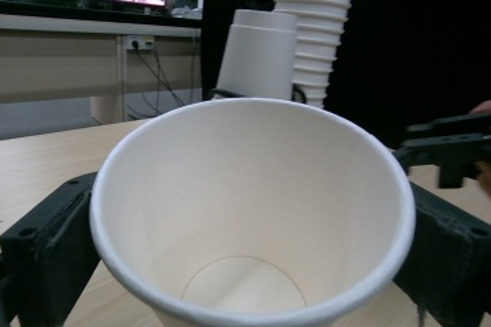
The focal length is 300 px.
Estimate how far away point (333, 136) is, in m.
0.088
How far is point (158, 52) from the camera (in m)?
1.834
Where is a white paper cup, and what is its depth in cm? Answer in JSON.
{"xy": [254, 210], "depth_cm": 11.6}
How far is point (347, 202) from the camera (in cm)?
8.6
